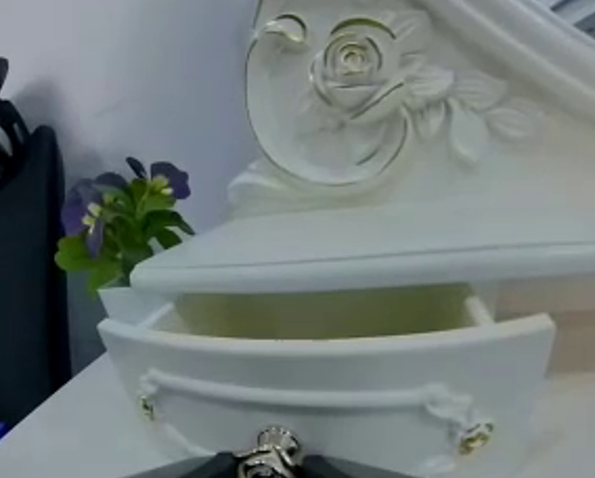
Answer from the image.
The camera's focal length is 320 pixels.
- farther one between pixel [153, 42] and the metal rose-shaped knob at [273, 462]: pixel [153, 42]
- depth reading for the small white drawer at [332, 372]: 3.7 inches
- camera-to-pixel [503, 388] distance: 3.6 inches
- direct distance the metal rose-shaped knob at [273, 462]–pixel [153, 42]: 16.7 inches
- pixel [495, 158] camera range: 8.1 inches
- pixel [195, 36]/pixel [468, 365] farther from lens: pixel [195, 36]
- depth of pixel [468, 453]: 3.6 inches
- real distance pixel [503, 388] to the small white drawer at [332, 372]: 2.4 inches
